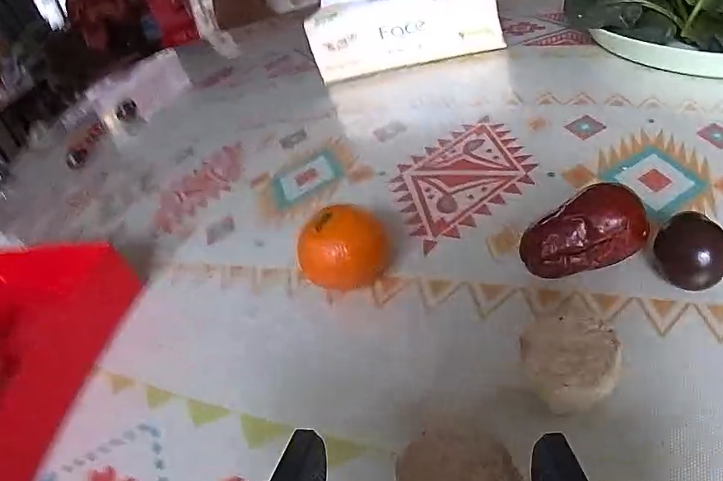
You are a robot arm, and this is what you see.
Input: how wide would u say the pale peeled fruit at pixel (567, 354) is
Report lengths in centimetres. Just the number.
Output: 2.9
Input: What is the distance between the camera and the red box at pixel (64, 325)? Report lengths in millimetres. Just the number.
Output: 201
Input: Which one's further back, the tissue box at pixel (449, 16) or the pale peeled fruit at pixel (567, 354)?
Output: tissue box
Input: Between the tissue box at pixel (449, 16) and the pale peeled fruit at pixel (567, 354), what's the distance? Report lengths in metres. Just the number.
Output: 0.279
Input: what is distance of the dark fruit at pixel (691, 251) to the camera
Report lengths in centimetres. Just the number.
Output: 15.2
